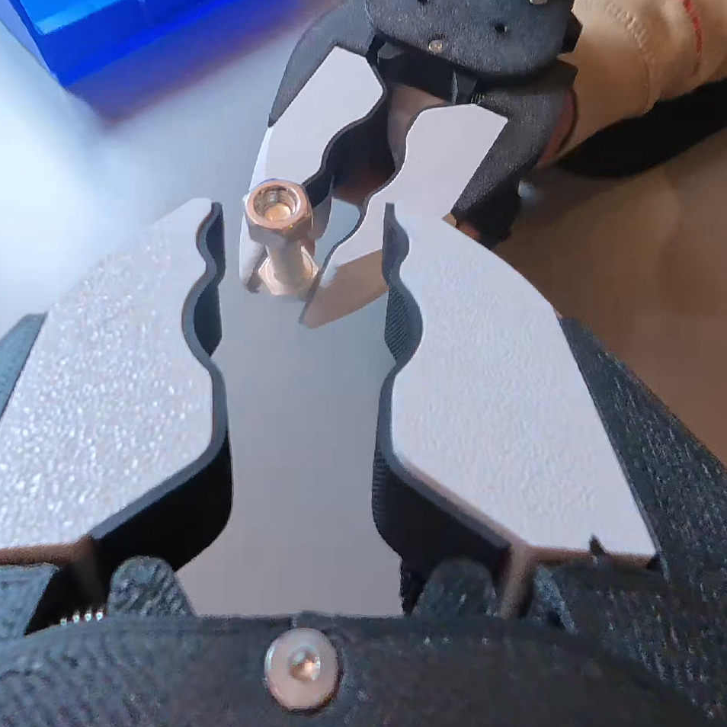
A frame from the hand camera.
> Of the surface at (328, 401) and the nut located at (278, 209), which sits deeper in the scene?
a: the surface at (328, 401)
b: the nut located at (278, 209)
a
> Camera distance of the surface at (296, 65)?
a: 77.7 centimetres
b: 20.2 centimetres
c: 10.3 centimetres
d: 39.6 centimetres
b
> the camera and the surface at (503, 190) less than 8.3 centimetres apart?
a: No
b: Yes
a
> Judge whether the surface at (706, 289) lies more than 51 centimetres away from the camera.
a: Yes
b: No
b
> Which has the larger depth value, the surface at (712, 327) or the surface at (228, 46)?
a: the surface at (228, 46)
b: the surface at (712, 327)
a
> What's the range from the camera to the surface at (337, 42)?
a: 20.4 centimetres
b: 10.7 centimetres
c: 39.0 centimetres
a
